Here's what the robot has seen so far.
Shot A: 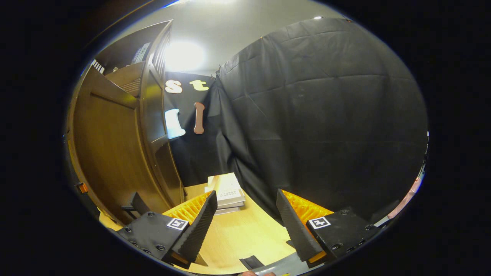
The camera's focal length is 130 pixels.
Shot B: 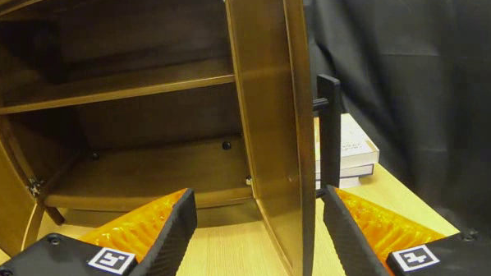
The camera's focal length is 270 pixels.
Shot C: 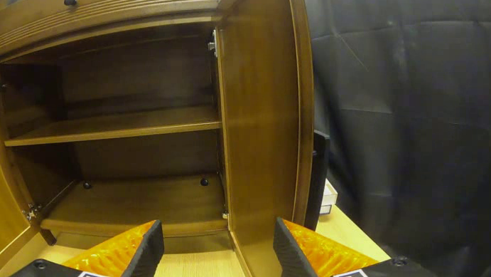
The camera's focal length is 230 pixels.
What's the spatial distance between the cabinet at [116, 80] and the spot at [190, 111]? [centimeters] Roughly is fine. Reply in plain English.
The Euclidean distance from the cabinet at [116, 80] to the spot at [190, 111] measures 28 cm.
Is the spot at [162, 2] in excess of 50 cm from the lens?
nope
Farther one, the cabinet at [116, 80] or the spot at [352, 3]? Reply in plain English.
Between the spot at [352, 3] and the cabinet at [116, 80], the one that lies farther from the camera is the spot at [352, 3].
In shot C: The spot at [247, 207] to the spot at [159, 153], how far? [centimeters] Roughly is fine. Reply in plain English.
The spot at [247, 207] and the spot at [159, 153] are 47 cm apart.
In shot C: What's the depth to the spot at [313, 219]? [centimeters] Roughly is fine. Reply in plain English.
The spot at [313, 219] appears at a camera distance of 19 cm.
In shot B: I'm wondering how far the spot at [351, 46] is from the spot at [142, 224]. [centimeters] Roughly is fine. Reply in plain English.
Straight-line distance, the spot at [142, 224] to the spot at [351, 46]: 112 cm.
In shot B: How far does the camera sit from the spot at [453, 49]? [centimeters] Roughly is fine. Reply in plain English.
The spot at [453, 49] appears at a camera distance of 55 cm.
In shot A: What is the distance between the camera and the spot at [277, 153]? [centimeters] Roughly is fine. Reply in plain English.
The spot at [277, 153] lies at roughly 76 cm from the camera.
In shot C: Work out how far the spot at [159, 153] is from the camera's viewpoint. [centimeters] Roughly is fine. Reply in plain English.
Measured from the camera, the spot at [159, 153] is 68 cm away.
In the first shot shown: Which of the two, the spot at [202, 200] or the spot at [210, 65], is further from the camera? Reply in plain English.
Looking at the spot at [202, 200] and the spot at [210, 65], the one further back is the spot at [210, 65].
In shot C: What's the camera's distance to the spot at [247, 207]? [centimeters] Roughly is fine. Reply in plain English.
The distance between the lens and the spot at [247, 207] is 30 cm.
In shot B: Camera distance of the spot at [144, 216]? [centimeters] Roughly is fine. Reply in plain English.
The camera depth at the spot at [144, 216] is 12 cm.
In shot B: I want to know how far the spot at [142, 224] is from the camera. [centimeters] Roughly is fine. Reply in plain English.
The spot at [142, 224] is at a depth of 11 cm.
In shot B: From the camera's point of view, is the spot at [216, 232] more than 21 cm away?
yep
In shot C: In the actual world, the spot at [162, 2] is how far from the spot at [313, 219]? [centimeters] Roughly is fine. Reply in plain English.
The distance of the spot at [162, 2] from the spot at [313, 219] is about 41 cm.
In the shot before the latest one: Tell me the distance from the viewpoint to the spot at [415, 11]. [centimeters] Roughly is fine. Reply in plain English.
The image puts the spot at [415, 11] at a depth of 63 cm.
